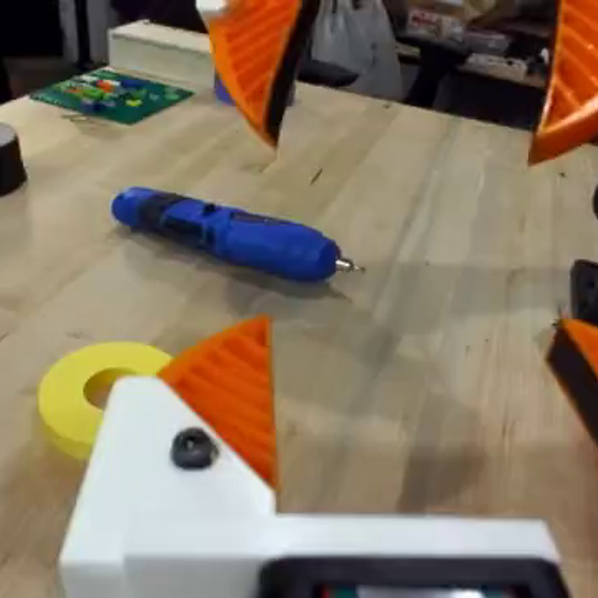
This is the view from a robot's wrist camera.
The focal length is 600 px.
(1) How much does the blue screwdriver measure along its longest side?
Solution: 22.4 centimetres, roughly.
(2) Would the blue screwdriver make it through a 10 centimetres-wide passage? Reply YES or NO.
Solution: YES
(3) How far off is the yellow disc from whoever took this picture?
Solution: It's 38.3 centimetres away.
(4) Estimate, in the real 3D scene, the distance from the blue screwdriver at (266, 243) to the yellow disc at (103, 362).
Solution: Close to 17.0 centimetres.
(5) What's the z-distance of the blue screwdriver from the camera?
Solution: I'd estimate 48.8 centimetres.
